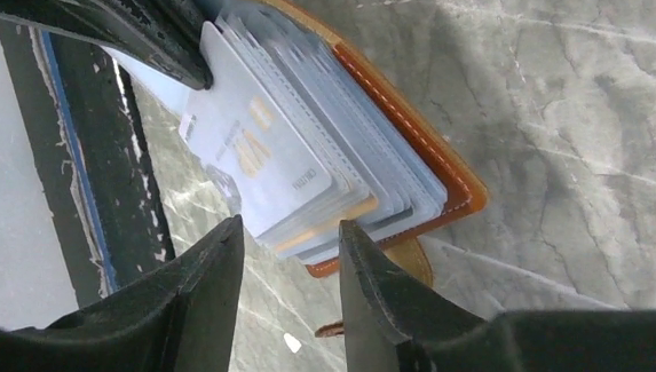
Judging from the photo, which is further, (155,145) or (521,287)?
(155,145)

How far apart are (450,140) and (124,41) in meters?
0.11

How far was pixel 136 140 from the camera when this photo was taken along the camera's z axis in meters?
0.26

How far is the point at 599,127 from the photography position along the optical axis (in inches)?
5.52

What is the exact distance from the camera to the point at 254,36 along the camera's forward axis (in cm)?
12.8

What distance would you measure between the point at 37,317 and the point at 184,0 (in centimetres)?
37.3

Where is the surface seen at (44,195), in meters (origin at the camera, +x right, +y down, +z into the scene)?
(-0.196, 0.006, 0.334)

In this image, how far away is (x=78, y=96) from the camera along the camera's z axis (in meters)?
0.28

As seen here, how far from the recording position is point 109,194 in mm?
292

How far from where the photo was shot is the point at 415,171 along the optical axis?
0.418 feet

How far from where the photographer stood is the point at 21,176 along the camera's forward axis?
34.7 centimetres

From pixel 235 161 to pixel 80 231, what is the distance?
213 mm

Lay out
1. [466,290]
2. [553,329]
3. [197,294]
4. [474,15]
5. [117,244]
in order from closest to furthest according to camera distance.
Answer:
[553,329] → [197,294] → [474,15] → [466,290] → [117,244]

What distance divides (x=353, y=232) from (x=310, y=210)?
0.048 ft

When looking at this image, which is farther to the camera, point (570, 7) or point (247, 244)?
point (247, 244)

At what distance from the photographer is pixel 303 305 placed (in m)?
0.23

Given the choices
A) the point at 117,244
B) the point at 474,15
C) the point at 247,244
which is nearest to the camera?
the point at 474,15

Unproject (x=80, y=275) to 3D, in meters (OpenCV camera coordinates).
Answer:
(-0.168, 0.060, 0.331)

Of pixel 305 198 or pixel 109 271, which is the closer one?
pixel 305 198

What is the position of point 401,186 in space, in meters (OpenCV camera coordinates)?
(0.018, 0.000, 0.126)

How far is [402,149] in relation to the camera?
12.7 cm

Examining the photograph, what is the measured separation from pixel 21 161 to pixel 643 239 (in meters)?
0.37

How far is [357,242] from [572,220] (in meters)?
0.07
